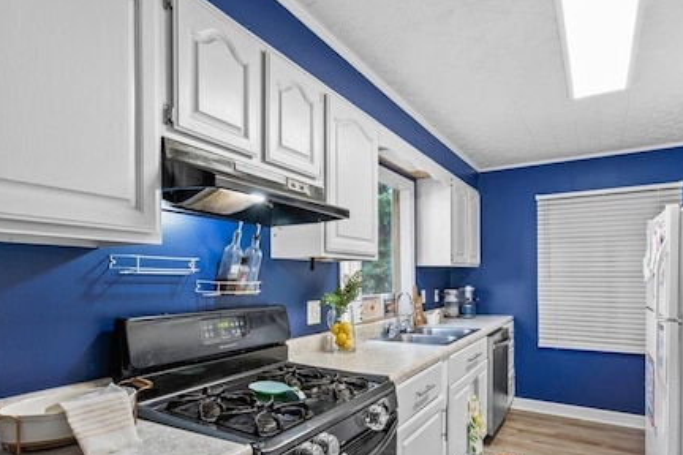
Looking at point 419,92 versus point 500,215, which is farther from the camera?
point 500,215

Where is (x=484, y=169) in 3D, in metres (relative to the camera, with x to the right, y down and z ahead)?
(1.51, -0.59, 4.41)

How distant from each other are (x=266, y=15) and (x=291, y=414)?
160 centimetres

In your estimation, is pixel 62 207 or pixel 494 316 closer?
pixel 62 207

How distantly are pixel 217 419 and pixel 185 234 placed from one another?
72cm

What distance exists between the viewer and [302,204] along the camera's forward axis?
143cm

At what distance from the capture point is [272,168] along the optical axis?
150 centimetres

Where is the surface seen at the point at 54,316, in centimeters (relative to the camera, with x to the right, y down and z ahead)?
(-79, 25, 118)

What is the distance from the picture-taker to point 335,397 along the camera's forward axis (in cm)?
129

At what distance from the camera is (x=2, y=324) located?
3.54 feet

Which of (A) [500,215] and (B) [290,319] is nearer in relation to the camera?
(B) [290,319]

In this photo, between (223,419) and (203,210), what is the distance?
71 cm

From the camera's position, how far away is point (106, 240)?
1.08 m

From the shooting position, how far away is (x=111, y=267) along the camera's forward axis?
4.36ft

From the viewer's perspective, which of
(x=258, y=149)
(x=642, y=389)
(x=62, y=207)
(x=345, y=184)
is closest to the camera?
(x=62, y=207)

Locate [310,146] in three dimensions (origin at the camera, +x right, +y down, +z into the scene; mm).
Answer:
(-115, -310, 1697)

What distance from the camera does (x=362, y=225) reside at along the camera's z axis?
6.70 ft

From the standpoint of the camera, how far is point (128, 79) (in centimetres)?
110

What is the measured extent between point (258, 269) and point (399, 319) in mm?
1489

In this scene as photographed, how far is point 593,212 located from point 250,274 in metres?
3.41

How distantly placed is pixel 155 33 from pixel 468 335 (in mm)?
2334

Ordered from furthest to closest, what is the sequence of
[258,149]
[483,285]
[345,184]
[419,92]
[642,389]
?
1. [483,285]
2. [642,389]
3. [419,92]
4. [345,184]
5. [258,149]

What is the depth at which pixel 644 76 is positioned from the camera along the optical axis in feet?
7.99
